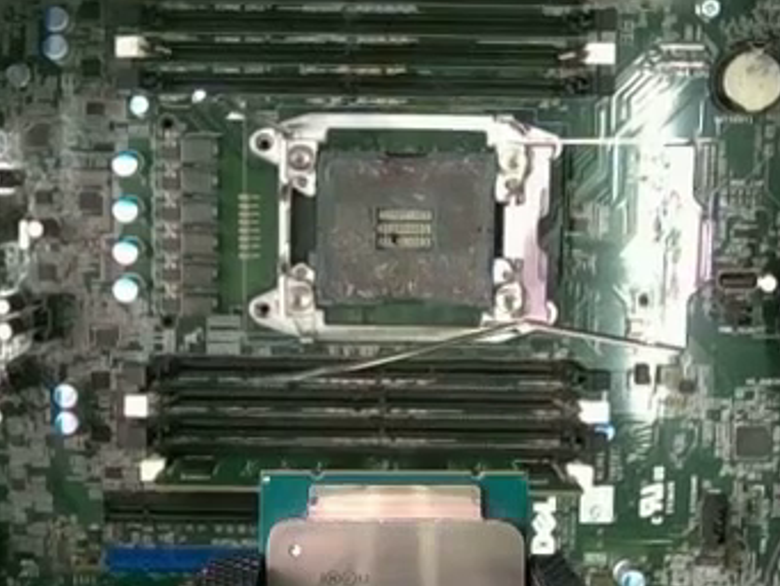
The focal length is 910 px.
From the middle of the image, which direction, right or left, should a sideways sweep go so that it reaches the border having never met the motherboard seen at 46,200?
right

Within the frame, could more equal-width items be lined up side by side to the right of the motherboard seen at 46,200 than to its left?
yes

